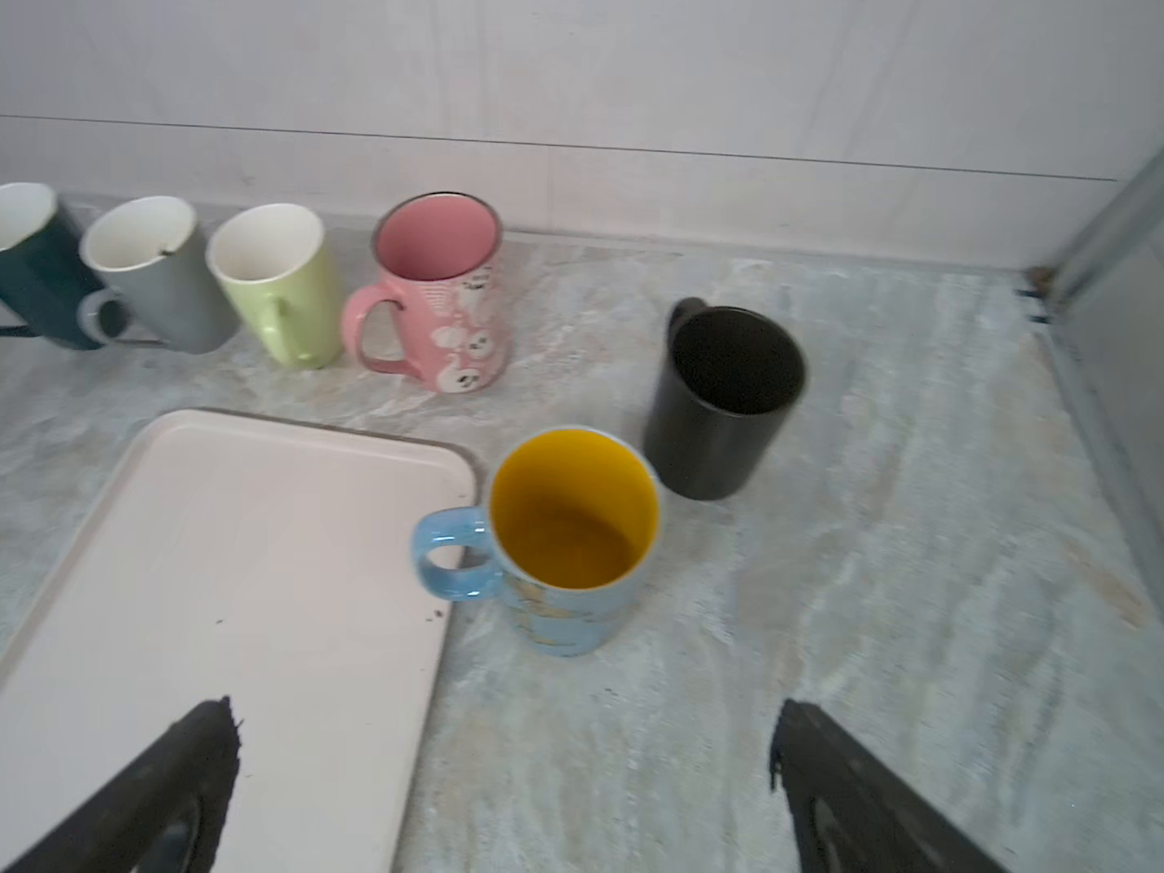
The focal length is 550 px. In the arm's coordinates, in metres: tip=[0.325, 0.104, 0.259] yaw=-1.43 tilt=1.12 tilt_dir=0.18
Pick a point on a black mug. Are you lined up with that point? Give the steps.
Black mug: pixel (721, 411)
Going straight down, the gripper lands at: (526, 824)
Gap right in the image ≈ 0.117 m
Gap up in the image ≈ 0.172 m
Image right, in the arm's axes = (cos(yaw), sin(yaw)) = (cos(-1.43), sin(-1.43)) = (0.140, -0.990)
Image up, in the arm's axes = (-sin(yaw), cos(yaw)) = (0.990, 0.140)
Move = gap right × image right + gap up × image up = 0.117 × (0.140, -0.990) + 0.172 × (0.990, 0.140) = (0.187, -0.092) m
New position = tip + move = (0.325, 0.104) + (0.187, -0.092) = (0.512, 0.012) m
Length of the move = √(0.187² + (-0.092)²) = 0.208 m
Lined up (within 0.02 m)? 0.208 ≥ 0.02, so no
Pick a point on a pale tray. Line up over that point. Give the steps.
Pale tray: pixel (219, 571)
Going straight down, the gripper lands at: (526, 824)
Gap right in the image ≈ -0.203 m
Gap up in the image ≈ 0.134 m
Image right, in the arm's axes = (cos(yaw), sin(yaw)) = (cos(-1.43), sin(-1.43)) = (0.140, -0.990)
Image up, in the arm's axes = (-sin(yaw), cos(yaw)) = (0.990, 0.140)
Move = gap right × image right + gap up × image up = -0.203 × (0.140, -0.990) + 0.134 × (0.990, 0.140) = (0.104, 0.220) m
New position = tip + move = (0.325, 0.104) + (0.104, 0.220) = (0.429, 0.324) m
Length of the move = √(0.104² + 0.220²) = 0.243 m
Lined up before moving (within 0.02 m)? 0.243 ≥ 0.02, so no
